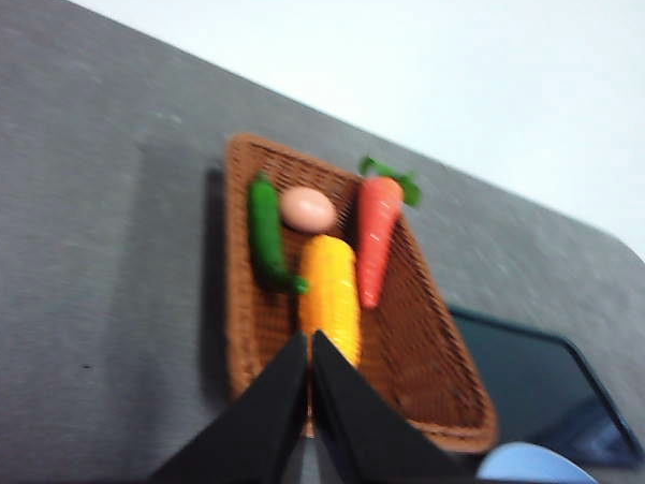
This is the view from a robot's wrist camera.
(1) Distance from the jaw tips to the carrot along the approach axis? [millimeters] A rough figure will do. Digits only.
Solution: 328
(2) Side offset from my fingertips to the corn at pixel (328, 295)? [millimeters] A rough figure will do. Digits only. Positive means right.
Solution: 13
